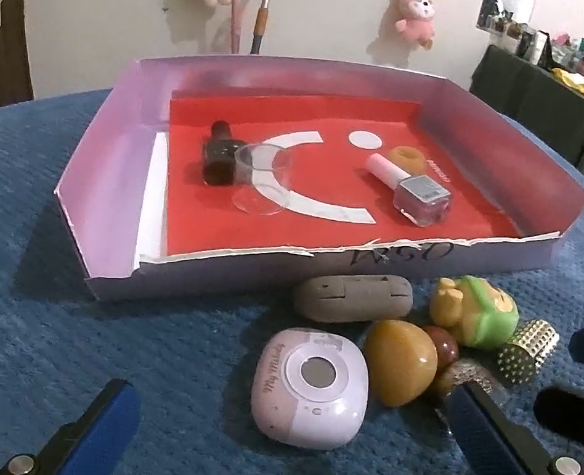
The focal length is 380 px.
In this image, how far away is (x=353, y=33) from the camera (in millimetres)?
1286

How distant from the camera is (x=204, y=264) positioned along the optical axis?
0.522ft

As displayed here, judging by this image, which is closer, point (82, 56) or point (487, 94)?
point (82, 56)

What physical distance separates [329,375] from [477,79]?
1732 millimetres

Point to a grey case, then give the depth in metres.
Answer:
(355,299), 0.150 metres

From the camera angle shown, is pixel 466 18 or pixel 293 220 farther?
pixel 466 18

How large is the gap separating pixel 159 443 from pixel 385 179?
240 millimetres

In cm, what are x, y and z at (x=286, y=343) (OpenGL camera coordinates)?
(-0.2, -4.2, -14.8)

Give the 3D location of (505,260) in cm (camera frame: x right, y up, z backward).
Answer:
(13.7, -1.2, -21.7)

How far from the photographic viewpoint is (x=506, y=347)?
0.544ft

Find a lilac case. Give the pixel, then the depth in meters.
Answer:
[312, 398], 0.129 meters

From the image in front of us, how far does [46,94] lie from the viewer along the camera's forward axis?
117.2 centimetres

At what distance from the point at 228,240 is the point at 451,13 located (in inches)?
61.66

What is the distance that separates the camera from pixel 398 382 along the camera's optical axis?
0.463 feet

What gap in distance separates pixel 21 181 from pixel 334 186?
254mm

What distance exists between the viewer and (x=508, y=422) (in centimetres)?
7.8

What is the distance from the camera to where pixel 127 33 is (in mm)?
1125

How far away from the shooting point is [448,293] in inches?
6.77
